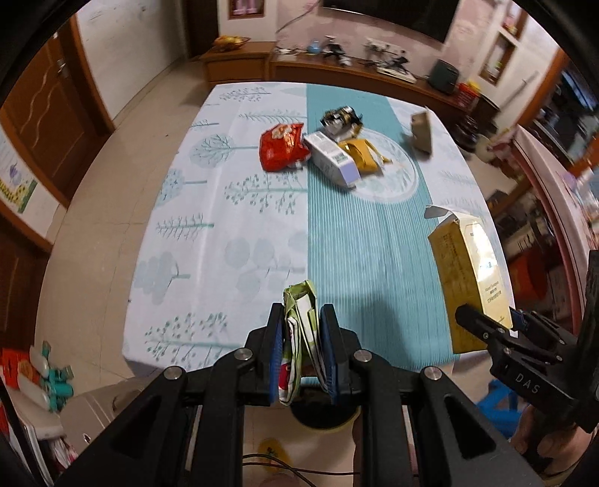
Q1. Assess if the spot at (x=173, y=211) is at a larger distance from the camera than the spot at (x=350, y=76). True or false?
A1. False.

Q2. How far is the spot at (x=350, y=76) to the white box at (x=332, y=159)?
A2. Approximately 154.2 cm.

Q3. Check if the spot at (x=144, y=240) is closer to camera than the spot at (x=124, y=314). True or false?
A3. True.

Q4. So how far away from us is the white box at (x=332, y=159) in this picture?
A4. Somewhere near 32.7 cm.

